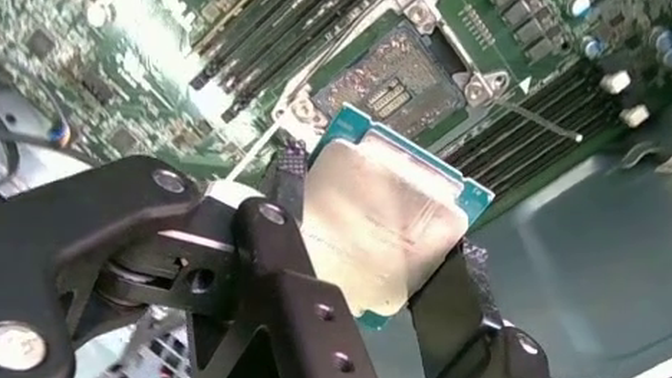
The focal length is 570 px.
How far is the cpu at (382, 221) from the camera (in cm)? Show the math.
Physical size ≈ 4.3 cm
Opposite edges: (311, 164), (438, 266)
Size in the image = √((438 - 311)² + (266 - 164)²) = 163 px
Distance from the camera = focal length · physical size / size in the image = 570 · 4.3 / 163 = 15.0 cm
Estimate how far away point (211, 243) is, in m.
0.102
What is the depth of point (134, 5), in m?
0.265
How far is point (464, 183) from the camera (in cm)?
14.3
